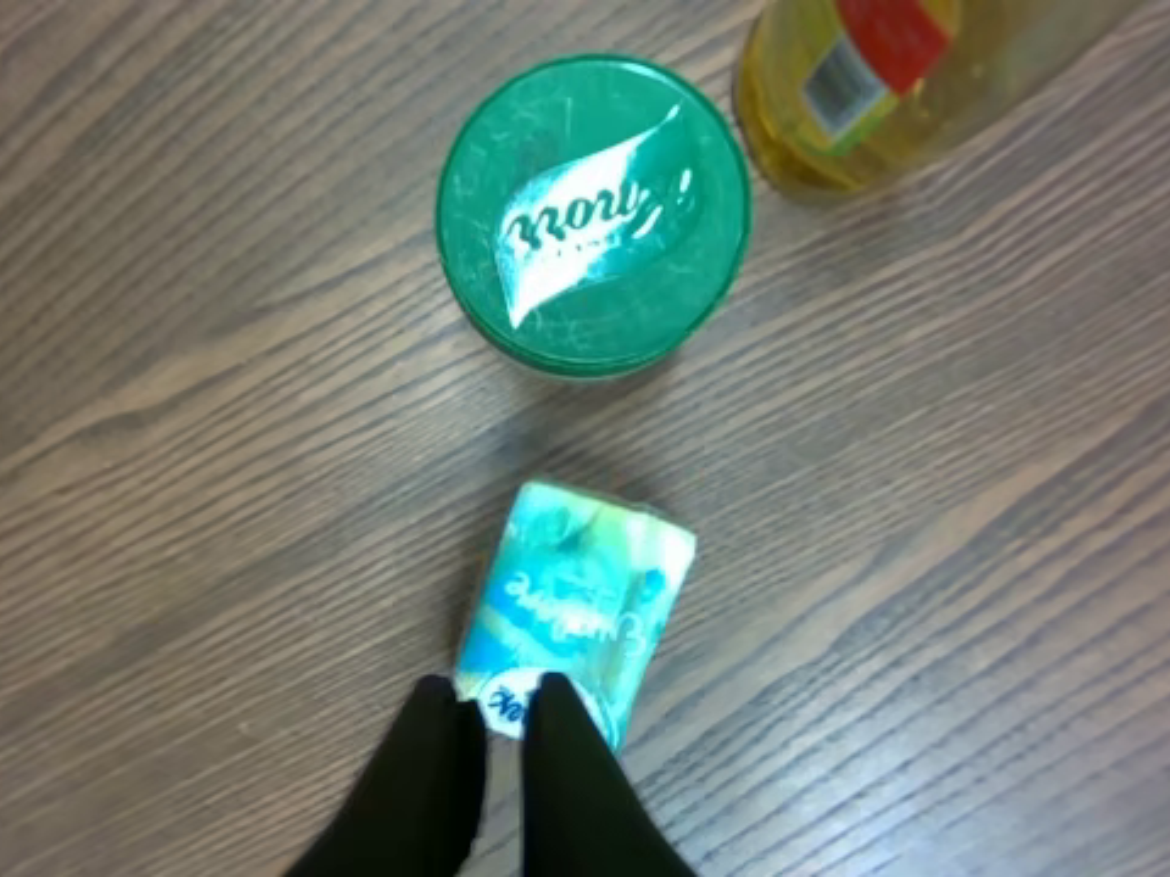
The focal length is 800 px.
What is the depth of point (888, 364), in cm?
23.8
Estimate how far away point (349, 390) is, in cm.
25.4
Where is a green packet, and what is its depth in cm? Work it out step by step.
Location: (593, 561)
Opposite edges: (484, 588), (651, 650)
Size in the image = sqrt((651 - 484)**2 + (650 - 588)**2) = 178 px
True size ~ 5.0 cm
Depth = focal length * true size / size in the image = 800 * 5.0 / 178 = 22.5 cm
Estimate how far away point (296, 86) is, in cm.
25.2
